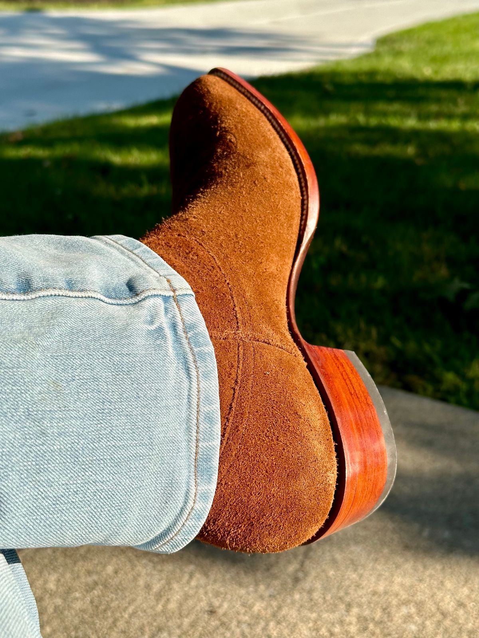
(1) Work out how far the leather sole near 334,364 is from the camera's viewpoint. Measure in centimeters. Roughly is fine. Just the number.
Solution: 59
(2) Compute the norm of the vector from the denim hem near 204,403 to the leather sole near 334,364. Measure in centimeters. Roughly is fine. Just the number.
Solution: 13
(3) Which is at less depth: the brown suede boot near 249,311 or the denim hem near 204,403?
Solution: denim hem
